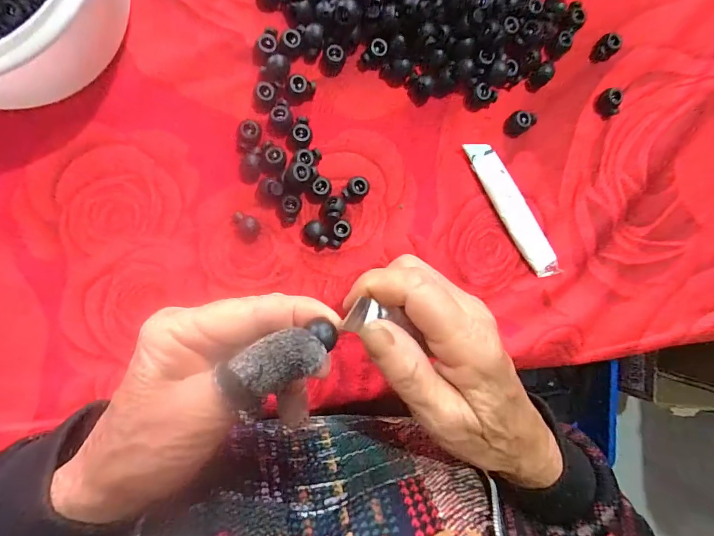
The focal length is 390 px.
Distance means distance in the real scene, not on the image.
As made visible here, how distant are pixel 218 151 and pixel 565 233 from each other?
25.7 centimetres

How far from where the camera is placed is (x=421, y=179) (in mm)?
289

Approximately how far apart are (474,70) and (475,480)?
0.263 m

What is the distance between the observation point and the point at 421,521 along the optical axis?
18.4 centimetres

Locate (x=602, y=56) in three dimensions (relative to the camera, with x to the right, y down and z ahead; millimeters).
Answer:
(183, -158, 294)

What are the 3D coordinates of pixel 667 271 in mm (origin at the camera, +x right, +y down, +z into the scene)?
(247, 3, 313)

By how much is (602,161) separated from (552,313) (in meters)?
0.123

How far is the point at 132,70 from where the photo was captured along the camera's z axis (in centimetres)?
24.9

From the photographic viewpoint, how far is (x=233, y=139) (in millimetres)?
264

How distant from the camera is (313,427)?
0.255 metres

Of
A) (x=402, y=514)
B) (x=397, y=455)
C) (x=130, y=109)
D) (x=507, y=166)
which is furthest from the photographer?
(x=507, y=166)

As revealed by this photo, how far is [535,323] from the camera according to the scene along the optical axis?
11.57 inches

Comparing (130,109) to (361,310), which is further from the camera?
(130,109)

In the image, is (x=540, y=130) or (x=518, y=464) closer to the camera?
(x=518, y=464)

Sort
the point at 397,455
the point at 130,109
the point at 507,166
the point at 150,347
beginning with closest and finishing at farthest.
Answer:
the point at 150,347, the point at 397,455, the point at 130,109, the point at 507,166

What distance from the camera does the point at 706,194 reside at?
1.029 feet

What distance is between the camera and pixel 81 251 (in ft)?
0.826

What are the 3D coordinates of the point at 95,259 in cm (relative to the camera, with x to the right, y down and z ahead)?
(-16.8, -0.5, 25.3)

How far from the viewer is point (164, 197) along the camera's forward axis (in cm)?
26.0

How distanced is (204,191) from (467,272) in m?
0.192

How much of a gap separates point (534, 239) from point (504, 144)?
0.073 metres

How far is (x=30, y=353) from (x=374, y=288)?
226 mm

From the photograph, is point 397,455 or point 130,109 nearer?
point 397,455
